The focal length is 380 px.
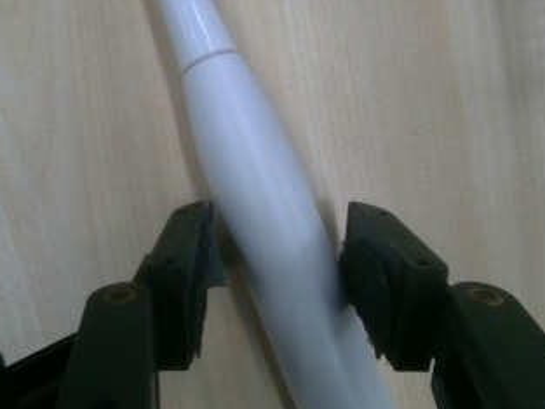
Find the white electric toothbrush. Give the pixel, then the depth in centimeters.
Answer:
(258, 213), 8.5 centimeters

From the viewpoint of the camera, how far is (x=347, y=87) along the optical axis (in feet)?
0.381

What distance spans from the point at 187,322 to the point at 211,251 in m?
0.024

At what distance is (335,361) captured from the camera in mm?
86

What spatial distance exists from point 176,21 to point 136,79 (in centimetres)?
1.9

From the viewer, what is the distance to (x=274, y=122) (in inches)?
3.50

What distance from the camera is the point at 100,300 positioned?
62mm

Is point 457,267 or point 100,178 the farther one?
point 457,267

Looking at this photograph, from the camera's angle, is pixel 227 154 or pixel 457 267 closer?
pixel 227 154

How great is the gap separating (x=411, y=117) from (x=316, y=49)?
0.036 meters

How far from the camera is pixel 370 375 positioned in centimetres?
9.0

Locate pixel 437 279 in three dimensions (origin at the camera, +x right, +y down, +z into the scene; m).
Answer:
(0.029, 0.013, 0.068)

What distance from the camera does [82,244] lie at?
10.5cm

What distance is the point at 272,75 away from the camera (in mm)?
112

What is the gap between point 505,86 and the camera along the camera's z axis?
0.412ft

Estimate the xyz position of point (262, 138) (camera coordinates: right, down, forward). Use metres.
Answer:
(-0.003, -0.015, 0.086)

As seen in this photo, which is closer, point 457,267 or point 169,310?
point 169,310

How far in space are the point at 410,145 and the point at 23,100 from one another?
0.114 m
